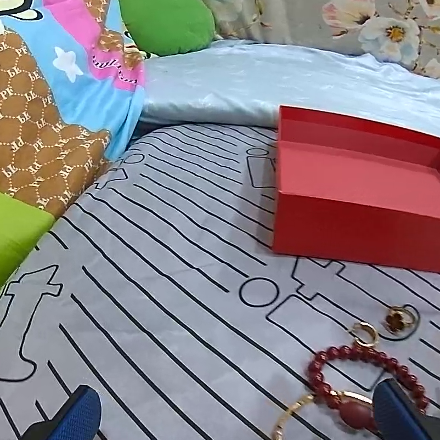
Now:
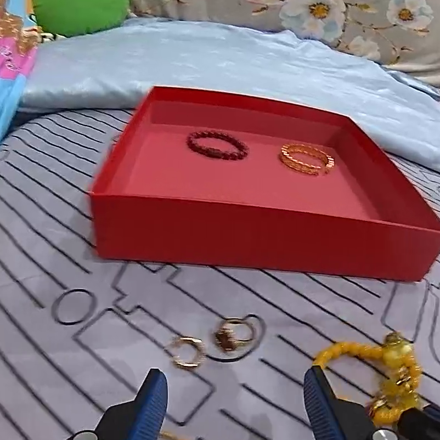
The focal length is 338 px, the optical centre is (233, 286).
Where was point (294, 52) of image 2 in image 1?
[378, 76]
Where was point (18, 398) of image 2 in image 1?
[216, 369]
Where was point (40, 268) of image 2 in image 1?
[215, 257]
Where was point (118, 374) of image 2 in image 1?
[312, 349]
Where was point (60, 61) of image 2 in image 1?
[167, 77]
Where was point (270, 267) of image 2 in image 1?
[415, 267]
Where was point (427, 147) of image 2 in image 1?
out of view
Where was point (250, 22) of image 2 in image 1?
[331, 45]
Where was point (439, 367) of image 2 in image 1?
out of view
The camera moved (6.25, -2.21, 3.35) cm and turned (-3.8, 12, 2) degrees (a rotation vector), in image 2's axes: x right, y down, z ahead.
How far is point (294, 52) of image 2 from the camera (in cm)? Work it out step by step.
Match in image 1: (378, 76)
Lens distortion: too large to triangulate
Depth by eye ≈ 78.2 cm
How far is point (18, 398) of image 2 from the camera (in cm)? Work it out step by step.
Match in image 1: (216, 369)
Lens distortion: too large to triangulate
Depth by eye ≈ 13.6 cm
